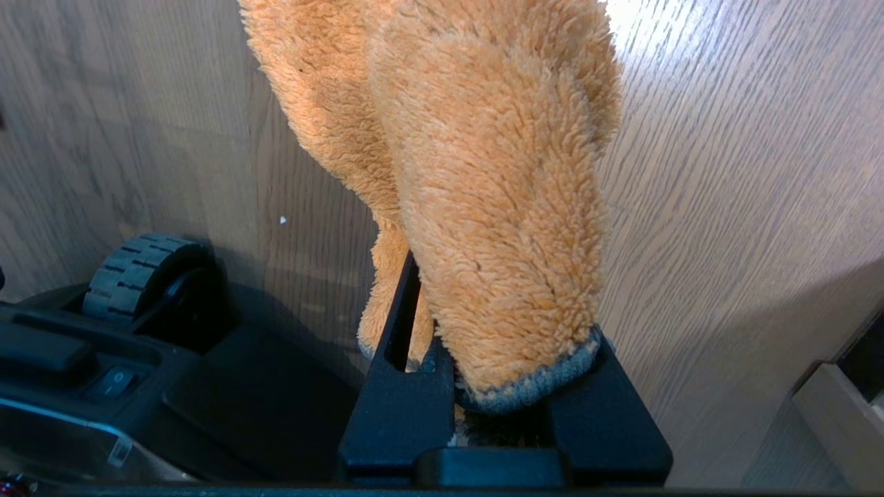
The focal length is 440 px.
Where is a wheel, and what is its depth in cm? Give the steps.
Position in the image: (139, 270)
Opposite edges: (122, 247), (158, 300)
Size in pixels = √((158 − 122)² + (300 − 247)²) = 64 px
Actual size ≈ 6.4 cm
Distance = focal length × actual size ÷ size in pixels = 440 × 6.4 ÷ 64 = 44.0 cm
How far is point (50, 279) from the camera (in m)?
0.571
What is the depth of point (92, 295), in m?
0.398
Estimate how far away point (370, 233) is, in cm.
46.9
